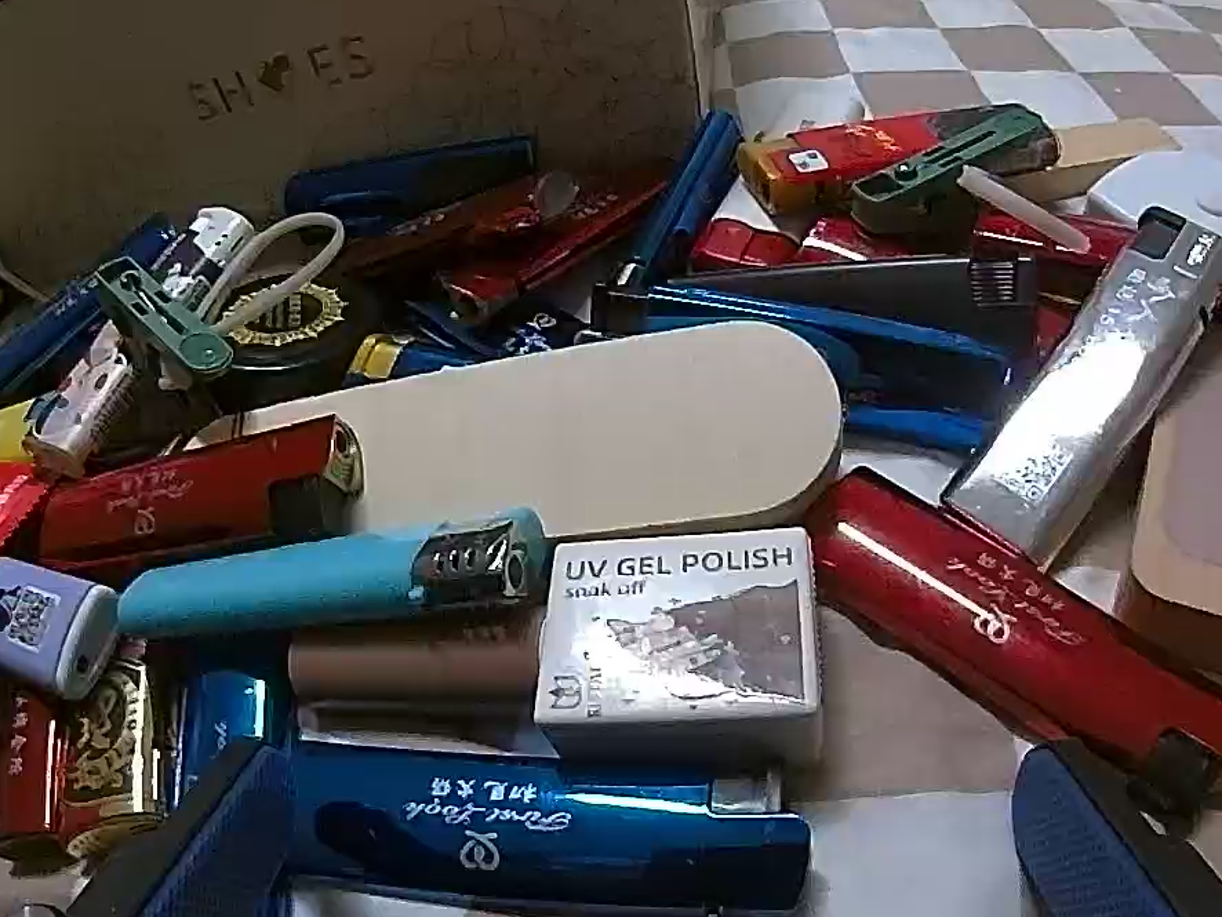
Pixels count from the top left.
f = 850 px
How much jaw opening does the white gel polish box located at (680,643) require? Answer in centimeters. 3.8 centimetres.
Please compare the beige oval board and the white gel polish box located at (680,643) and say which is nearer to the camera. The white gel polish box.
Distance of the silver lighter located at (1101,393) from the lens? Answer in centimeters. 13.3 centimetres.
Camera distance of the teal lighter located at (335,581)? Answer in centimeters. 12.5 centimetres.
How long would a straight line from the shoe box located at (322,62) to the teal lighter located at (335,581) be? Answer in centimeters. 16.3 centimetres.
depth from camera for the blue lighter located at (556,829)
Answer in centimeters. 10.9 centimetres.
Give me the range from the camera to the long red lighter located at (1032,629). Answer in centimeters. 11.6 centimetres.
